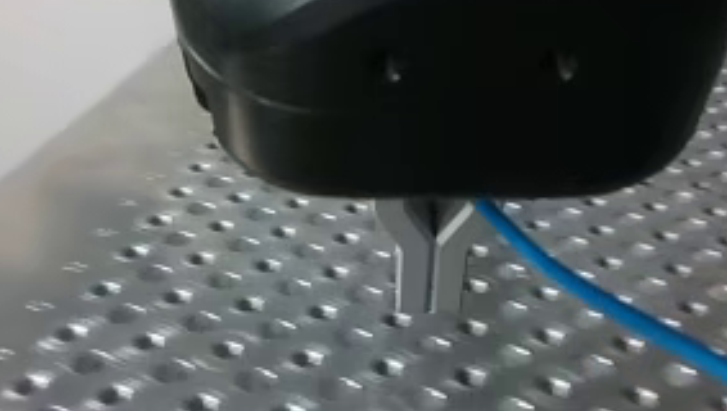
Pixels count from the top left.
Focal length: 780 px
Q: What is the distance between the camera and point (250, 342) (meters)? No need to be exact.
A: Approximately 0.19 meters.
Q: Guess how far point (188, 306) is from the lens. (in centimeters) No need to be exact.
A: Roughly 21 centimeters.
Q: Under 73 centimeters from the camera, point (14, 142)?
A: nope
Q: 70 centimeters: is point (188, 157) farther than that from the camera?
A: nope
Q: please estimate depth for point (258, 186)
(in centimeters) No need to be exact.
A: Roughly 27 centimeters.
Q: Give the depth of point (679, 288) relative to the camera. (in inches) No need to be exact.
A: The camera is 9 inches from point (679, 288).
